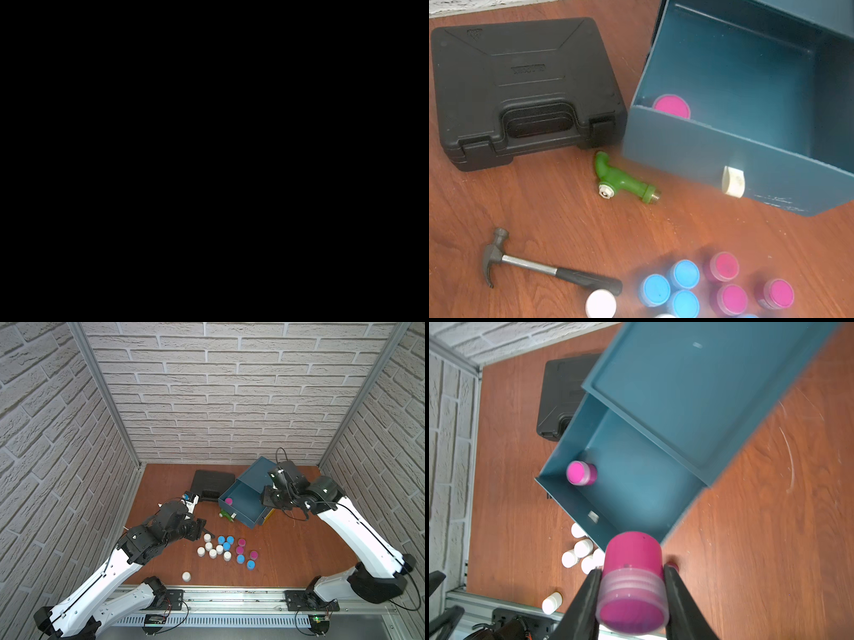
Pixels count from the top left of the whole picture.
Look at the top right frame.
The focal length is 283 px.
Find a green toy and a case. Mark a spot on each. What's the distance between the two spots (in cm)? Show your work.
Green toy: at (623, 179), depth ≈ 39.0 cm
Case: at (526, 89), depth ≈ 36.9 cm
Offset in the image plane ≈ 16.6 cm
Depth offset = 39.0 - 36.9 = 2.1 cm
Straight-line distance = sqrt(offset in the image plane^2 + depth offset^2) = sqrt(16.6^2 + 2.1^2) = 16.7 cm
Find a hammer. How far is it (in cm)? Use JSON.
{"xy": [535, 265], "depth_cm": 34.4}
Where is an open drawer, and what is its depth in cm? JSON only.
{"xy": [776, 172], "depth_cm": 20.8}
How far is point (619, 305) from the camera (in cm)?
35.2
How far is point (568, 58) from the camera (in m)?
0.398
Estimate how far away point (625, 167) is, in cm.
42.2
